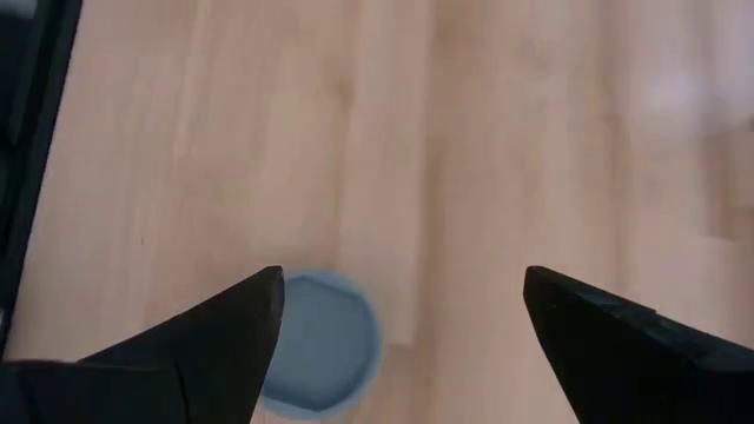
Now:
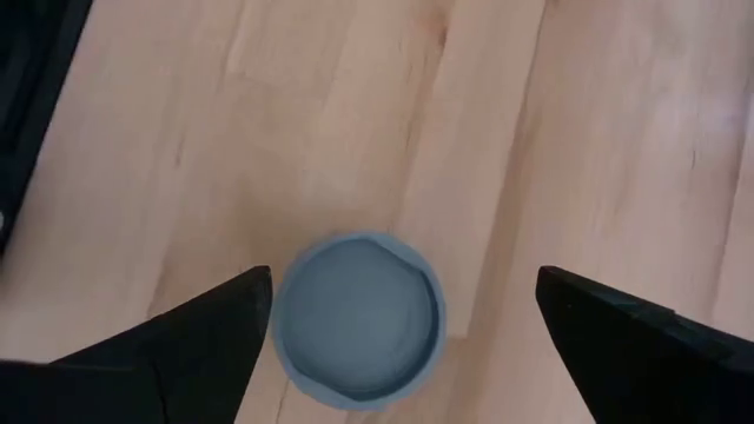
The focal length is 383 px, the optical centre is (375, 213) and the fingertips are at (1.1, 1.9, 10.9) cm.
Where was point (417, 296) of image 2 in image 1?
[353, 316]
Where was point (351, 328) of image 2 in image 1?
[305, 352]
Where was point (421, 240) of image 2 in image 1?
[359, 270]
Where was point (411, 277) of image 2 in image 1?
[347, 302]
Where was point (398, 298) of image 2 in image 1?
[339, 321]
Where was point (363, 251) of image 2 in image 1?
[304, 288]
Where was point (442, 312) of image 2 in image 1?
[375, 326]
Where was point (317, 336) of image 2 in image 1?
[278, 363]
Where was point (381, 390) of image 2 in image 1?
[335, 398]
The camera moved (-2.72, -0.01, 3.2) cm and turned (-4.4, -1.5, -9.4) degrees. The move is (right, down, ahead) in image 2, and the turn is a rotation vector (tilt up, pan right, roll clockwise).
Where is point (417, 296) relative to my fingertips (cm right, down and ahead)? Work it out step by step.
In image 1: (353, 316)
Lens distortion: small
Without the rotation = (353, 316) rotated by (4.4, 1.5, 9.4) degrees = (349, 281)
Disparity in x = 349 - 417 = -68 px
Pixels from centre = 349 - 375 = -26 px
Depth = (focal length × move right - pixels from centre × move ahead) / disparity = (383 × (-2.72) - (-26) × 3.2) / (-68) = (-1041.76 - (-83.2)) / (-68) = -958.56 / (-68) = 14.1 cm
Right of the camera = (x - centre x) × depth / focal length = (417 - 375) × 14.1 / 383 = 1.5 cm
Down from the camera = (y - centre y) × depth / focal length = (296 - 213) × 14.1 / 383 = 3.1 cm
Offset = (right, down, depth) - fingertips = (1.5, 3.1, 14.1) - (1.1, 1.9, 10.9) = (0.4, 1.2, 3.2) cm
Between the fingers? no
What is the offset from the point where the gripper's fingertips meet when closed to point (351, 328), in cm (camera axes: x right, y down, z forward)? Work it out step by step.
In image 1: (305, 352)
Lens distortion: small
Without the rotation = (305, 352) rotated by (4.4, 1.5, 9.4) degrees = (298, 307)
Disparity in x = 298 - 351 = -53 px
Pixels from centre = 298 - 375 = -77 px
Depth = (focal length × move right - pixels from centre × move ahead) / disparity = (383 × (-2.72) - (-77) × 3.2) / (-53) = (-1041.76 - (-246.4)) / (-53) = -795.36 / (-53) = 15.0 cm
Right of the camera = (x - centre x) × depth / focal length = (351 - 375) × 15.0 / 383 = -0.9 cm
Down from the camera = (y - centre y) × depth / focal length = (328 - 213) × 15.0 / 383 = 4.5 cm
Offset = (right, down, depth) - fingertips = (-0.9, 4.5, 15.0) - (1.1, 1.9, 10.9) = (-2.0, 2.6, 4.1) cm
Between the fingers? no
